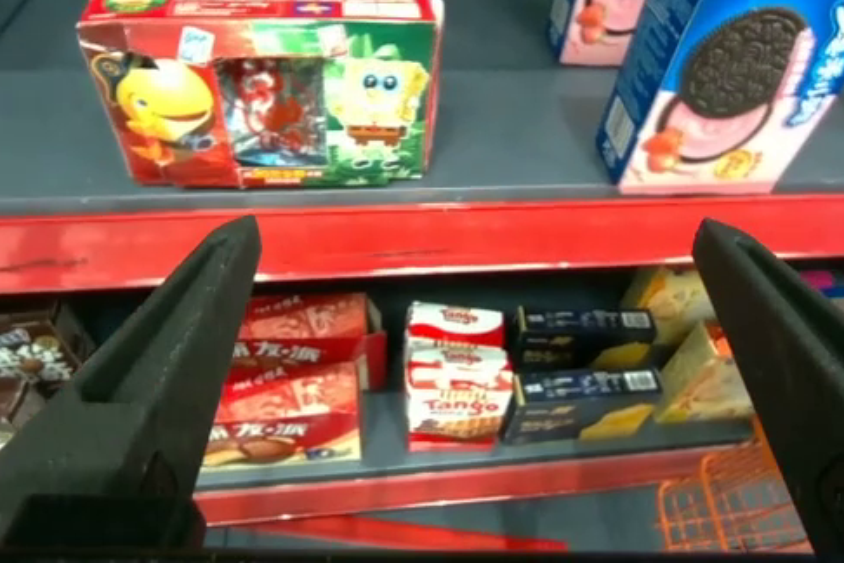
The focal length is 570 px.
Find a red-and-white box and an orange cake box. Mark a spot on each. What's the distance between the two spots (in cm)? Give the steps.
Red-and-white box: at (445, 325), depth ≈ 58.6 cm
Orange cake box: at (455, 374), depth ≈ 55.5 cm
Offset in the image plane ≈ 4.4 cm
Depth offset = 58.6 − 55.5 = 3.1 cm
Total distance = √(offset in the image plane² + depth offset²) = √(4.4² + 3.1²) = 5.4 cm
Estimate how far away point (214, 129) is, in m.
0.277
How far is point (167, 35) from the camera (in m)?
0.241
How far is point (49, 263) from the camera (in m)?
0.300
